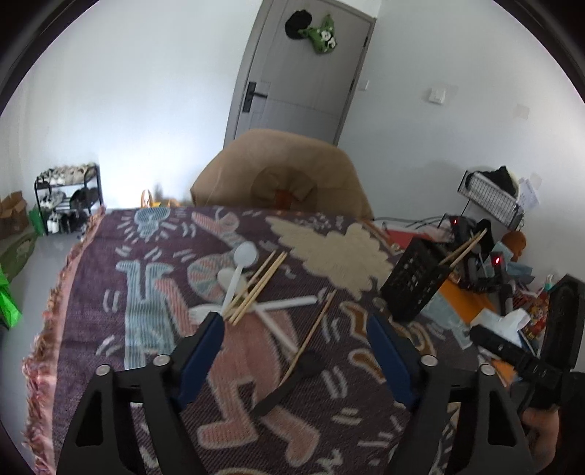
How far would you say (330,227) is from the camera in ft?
1.751

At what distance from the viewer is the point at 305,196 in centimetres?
71.4

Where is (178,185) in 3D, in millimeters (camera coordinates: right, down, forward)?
(-891, -531, 1509)

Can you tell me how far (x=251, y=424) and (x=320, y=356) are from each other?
0.121 meters

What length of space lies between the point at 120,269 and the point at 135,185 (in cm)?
156.1

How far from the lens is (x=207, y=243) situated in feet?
1.222

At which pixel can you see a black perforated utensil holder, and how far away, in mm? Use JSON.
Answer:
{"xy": [415, 281], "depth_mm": 303}

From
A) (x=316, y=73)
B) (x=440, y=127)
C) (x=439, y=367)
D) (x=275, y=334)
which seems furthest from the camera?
(x=316, y=73)

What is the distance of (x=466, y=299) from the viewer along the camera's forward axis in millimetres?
449

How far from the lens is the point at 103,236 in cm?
30.3

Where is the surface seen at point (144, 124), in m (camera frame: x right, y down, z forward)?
(-1.040, -0.905, 1.111)

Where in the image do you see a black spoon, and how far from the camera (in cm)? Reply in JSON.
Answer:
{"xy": [289, 380], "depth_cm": 22.1}

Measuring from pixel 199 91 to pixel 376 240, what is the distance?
57.97 inches

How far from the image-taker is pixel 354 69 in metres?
1.282

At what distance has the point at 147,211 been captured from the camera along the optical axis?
40.3 cm

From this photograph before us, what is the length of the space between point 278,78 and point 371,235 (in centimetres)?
140.0

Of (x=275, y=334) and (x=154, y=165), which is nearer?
(x=275, y=334)

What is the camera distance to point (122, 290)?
24.3 centimetres

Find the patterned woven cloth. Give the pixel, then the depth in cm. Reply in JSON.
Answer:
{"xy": [146, 292], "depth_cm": 25.5}

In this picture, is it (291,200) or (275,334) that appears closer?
(275,334)
